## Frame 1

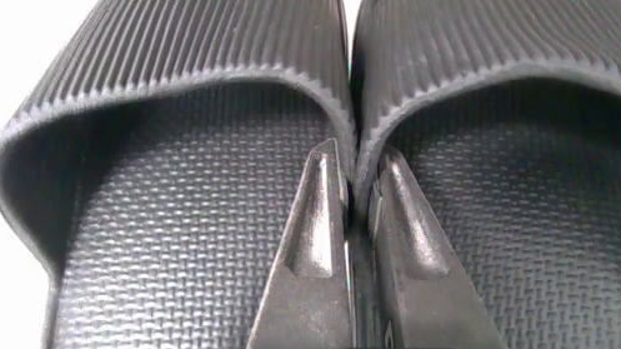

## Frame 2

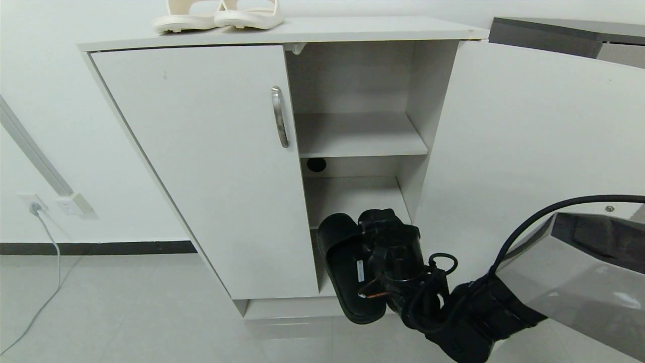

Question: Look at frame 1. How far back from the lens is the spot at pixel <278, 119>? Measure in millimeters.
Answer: 132 millimetres.

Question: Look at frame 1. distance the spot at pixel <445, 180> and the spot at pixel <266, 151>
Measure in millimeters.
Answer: 57 millimetres.

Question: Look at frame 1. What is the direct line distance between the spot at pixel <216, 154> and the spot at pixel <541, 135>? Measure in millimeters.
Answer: 108 millimetres.

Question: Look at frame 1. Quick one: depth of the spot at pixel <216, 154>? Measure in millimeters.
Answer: 136 millimetres.

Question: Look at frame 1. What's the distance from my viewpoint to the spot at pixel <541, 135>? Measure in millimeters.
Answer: 132 millimetres.

